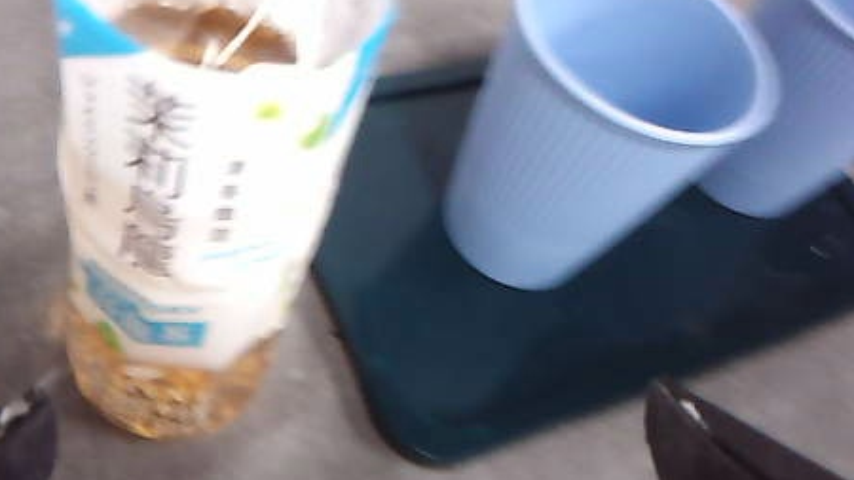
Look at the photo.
Relative to the gripper, where exactly is the jasmine tea bottle at (215, 90): left/right, above/below, ahead/behind?
Left 0.024 meters, up 0.039 meters, forward 0.033 meters
